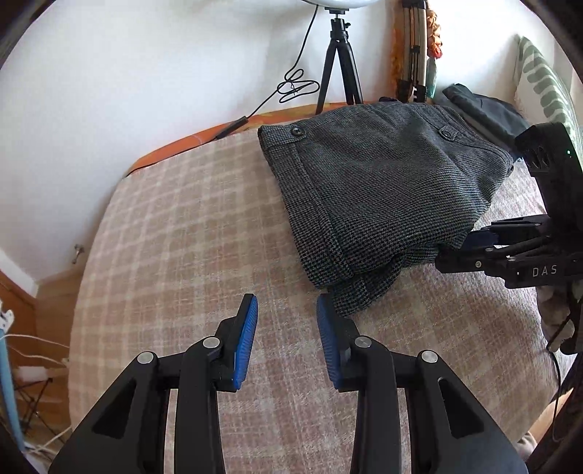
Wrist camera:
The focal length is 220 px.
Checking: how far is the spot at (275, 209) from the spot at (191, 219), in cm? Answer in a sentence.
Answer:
The spot at (275, 209) and the spot at (191, 219) are 10 centimetres apart.
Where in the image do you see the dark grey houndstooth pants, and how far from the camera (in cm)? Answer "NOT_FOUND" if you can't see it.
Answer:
(375, 190), 19 centimetres
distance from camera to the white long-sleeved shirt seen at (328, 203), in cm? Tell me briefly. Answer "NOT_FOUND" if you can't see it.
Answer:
NOT_FOUND
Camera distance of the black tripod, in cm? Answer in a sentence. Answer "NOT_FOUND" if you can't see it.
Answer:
The image puts the black tripod at a depth of 29 centimetres.
